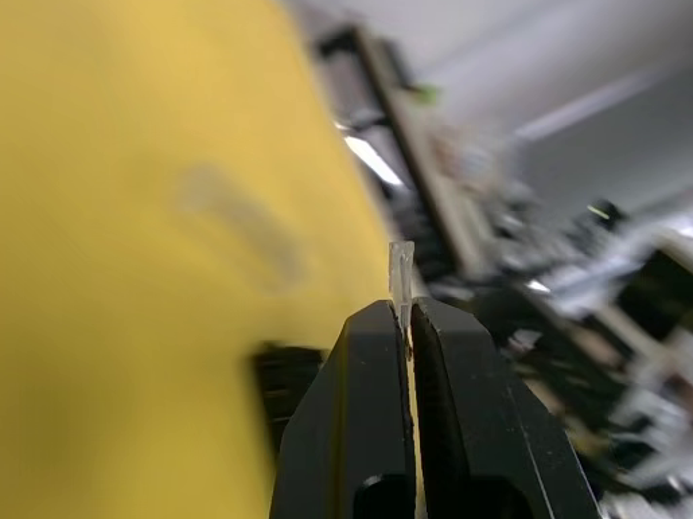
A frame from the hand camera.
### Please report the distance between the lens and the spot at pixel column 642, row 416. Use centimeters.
25.7 cm

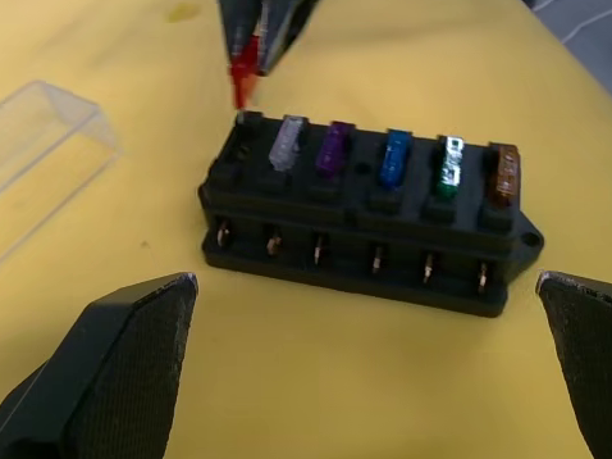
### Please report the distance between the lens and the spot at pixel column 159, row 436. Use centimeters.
8.0 cm

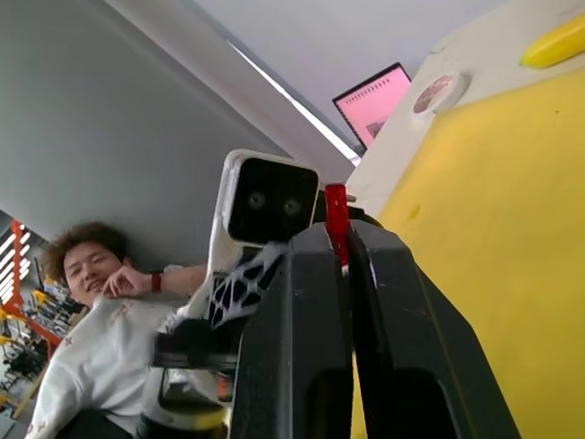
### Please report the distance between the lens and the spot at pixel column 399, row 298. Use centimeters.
6.8 cm

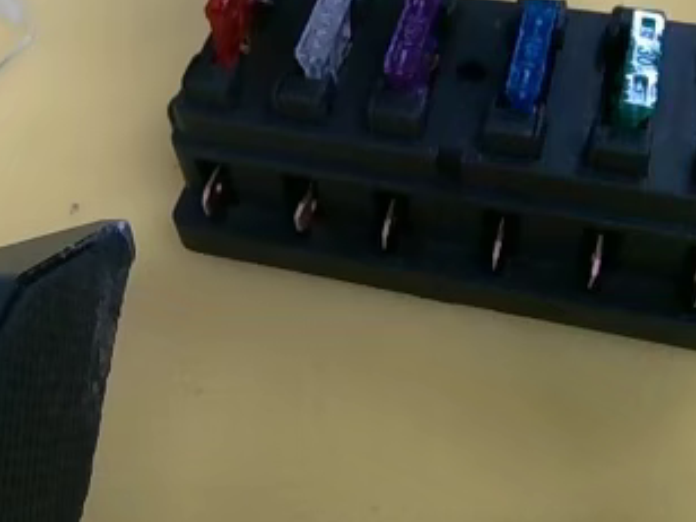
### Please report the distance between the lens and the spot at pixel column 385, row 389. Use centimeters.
14.7 cm

